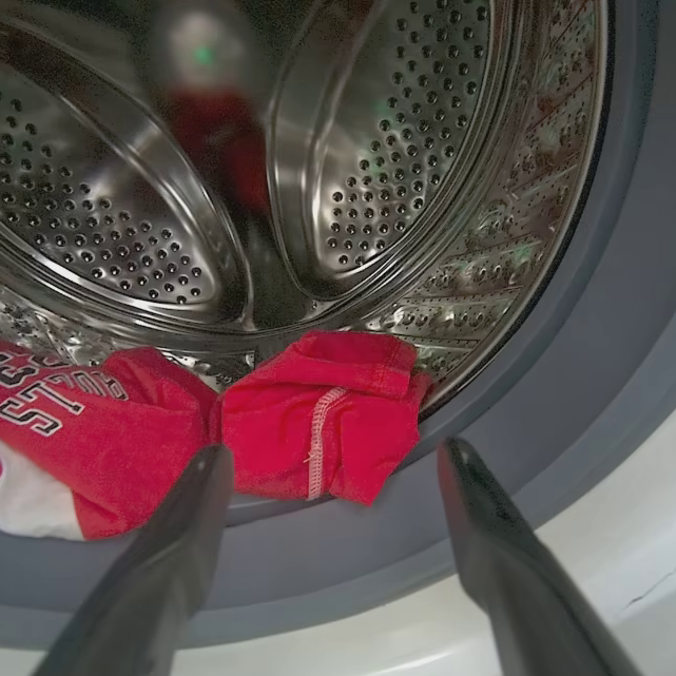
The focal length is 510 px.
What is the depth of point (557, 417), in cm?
18.0
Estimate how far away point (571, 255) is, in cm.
18.4
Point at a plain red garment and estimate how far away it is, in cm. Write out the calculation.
Pixel: (322, 409)
Endpoints: (222, 407), (416, 422)
Size in pixels = sqrt((416 - 222)^2 + (422 - 407)^2) = 195 px
Actual size: about 8.8 cm
Distance = focal length * actual size / size in pixels = 510 * 8.8 / 195 = 23.0 cm
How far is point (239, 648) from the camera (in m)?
0.227
